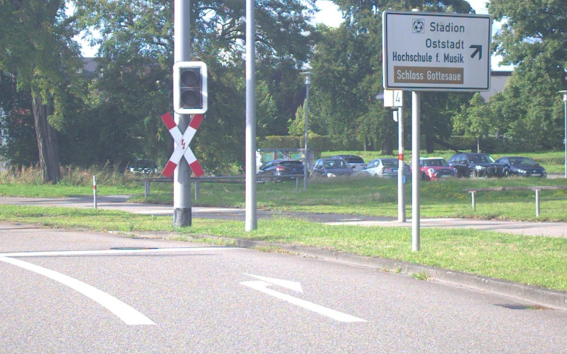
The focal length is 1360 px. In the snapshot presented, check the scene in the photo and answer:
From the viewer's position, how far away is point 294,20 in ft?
180

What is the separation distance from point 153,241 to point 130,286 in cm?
808

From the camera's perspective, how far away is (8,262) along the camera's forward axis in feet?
60.3

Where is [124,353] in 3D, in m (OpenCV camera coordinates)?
(-1.18, 1.30, 10.08)

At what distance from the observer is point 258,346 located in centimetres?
1048

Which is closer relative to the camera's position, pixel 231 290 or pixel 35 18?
pixel 231 290

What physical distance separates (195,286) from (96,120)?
133 feet

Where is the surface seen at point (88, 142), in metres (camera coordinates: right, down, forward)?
(-8.12, -1.45, 56.32)

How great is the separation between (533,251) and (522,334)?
8.67 metres

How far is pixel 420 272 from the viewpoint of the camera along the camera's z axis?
669 inches

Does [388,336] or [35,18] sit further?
[35,18]

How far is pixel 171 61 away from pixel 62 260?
3295 centimetres

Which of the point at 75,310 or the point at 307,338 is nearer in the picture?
the point at 307,338

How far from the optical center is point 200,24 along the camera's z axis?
50.0 meters

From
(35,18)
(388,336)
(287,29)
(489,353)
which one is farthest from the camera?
(287,29)

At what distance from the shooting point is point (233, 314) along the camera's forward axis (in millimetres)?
12676

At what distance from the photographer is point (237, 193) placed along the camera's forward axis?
41.9 m

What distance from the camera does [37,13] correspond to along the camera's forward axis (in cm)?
4061

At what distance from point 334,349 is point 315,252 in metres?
9.58

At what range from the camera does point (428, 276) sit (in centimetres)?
1651

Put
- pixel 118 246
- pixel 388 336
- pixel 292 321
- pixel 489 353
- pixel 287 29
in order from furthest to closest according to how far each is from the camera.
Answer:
pixel 287 29, pixel 118 246, pixel 292 321, pixel 388 336, pixel 489 353

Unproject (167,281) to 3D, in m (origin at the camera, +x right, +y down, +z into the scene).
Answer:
(-1.35, 1.21, 15.74)

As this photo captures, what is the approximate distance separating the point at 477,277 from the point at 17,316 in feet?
18.8
